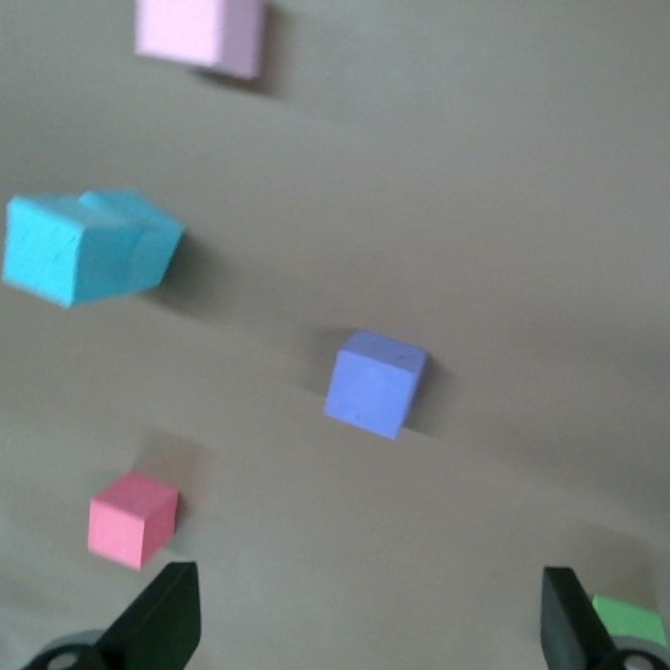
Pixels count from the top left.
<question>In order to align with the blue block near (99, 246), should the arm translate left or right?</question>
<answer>left</answer>
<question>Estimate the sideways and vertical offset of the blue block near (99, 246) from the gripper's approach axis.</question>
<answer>left by 218 millimetres, then up by 116 millimetres</answer>
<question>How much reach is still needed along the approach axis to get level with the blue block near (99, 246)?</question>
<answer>282 millimetres</answer>
